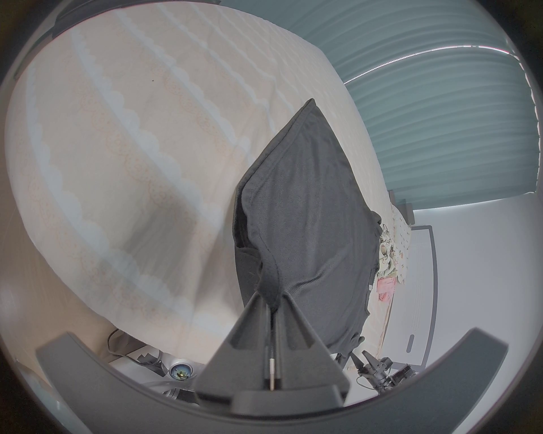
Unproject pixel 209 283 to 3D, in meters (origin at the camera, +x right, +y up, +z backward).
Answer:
(-0.054, -0.058, -0.117)

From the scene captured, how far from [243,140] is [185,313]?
0.602 feet

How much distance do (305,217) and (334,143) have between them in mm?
230

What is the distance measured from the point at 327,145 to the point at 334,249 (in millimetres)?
216

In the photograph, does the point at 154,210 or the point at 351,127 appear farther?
the point at 351,127

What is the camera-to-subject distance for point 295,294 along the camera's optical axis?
178 mm

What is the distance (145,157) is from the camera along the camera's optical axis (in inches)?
3.48

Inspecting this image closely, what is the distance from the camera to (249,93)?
0.546 ft

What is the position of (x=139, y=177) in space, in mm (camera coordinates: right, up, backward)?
(-100, 30, -85)

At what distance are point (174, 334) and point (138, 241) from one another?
0.084 meters

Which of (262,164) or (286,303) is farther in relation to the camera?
(262,164)

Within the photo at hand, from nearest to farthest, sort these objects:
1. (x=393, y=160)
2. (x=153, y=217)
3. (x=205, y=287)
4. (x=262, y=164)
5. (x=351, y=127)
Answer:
(x=153, y=217) → (x=205, y=287) → (x=262, y=164) → (x=351, y=127) → (x=393, y=160)

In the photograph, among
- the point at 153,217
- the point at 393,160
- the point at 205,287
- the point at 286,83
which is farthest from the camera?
the point at 393,160

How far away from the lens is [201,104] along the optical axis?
4.77 inches

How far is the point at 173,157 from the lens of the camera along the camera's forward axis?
105mm

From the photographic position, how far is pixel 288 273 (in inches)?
6.86

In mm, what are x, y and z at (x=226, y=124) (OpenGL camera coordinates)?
(-49, 102, -140)

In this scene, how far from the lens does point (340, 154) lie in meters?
0.325

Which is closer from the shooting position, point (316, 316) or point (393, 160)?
point (316, 316)

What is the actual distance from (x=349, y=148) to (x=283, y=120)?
1.132 feet

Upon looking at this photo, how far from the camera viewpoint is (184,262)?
4.15 inches

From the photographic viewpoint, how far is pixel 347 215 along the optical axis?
1.025 feet

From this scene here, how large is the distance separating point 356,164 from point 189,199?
0.543 metres
